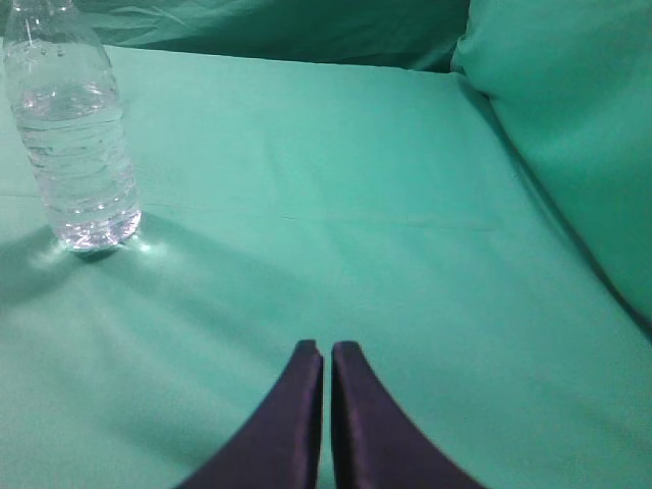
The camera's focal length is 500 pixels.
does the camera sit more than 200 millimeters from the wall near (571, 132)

yep

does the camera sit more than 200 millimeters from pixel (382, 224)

yep

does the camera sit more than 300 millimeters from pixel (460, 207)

yep

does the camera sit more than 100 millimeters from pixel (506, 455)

yep

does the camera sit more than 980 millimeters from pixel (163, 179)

nope

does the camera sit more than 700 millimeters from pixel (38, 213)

nope

